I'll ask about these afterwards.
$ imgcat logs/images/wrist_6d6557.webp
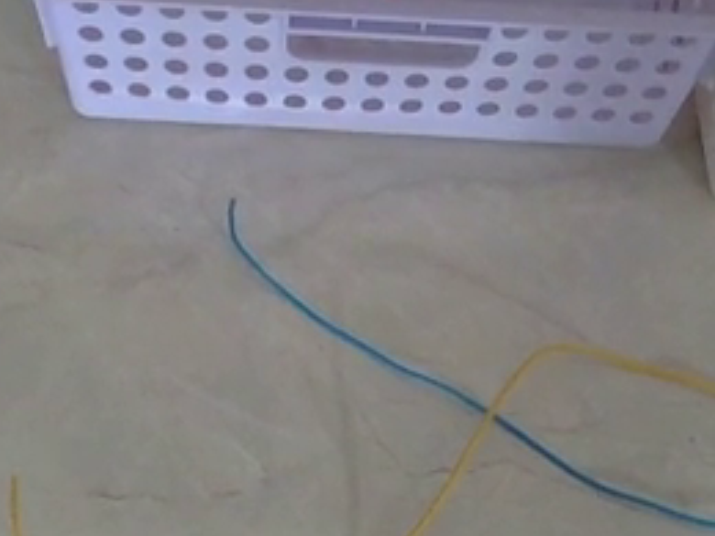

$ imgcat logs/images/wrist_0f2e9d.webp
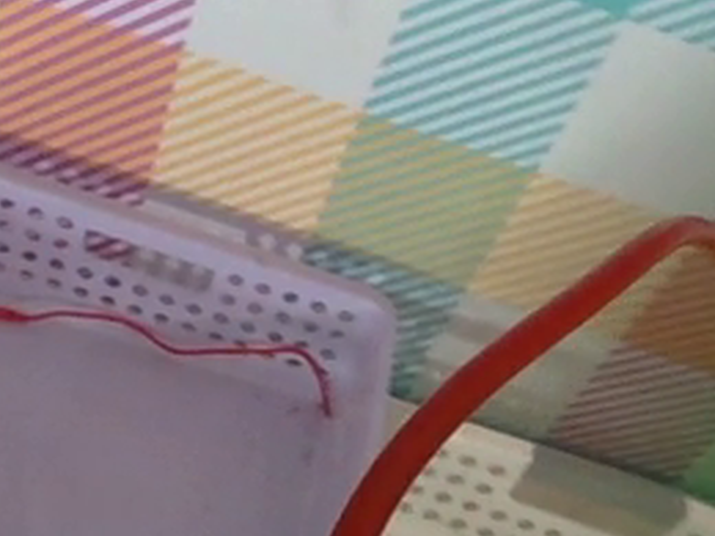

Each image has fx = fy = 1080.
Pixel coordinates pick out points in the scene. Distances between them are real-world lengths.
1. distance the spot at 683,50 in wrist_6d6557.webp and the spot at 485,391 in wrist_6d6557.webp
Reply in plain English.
Straight line: 13.6 cm.
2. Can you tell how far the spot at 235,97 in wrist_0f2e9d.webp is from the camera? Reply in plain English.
It's 51.1 cm away.
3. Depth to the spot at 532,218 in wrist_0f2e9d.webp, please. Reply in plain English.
Maybe 53.9 cm.
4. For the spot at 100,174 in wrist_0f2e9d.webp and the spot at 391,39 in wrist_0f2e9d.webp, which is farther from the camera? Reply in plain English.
The spot at 100,174 in wrist_0f2e9d.webp.
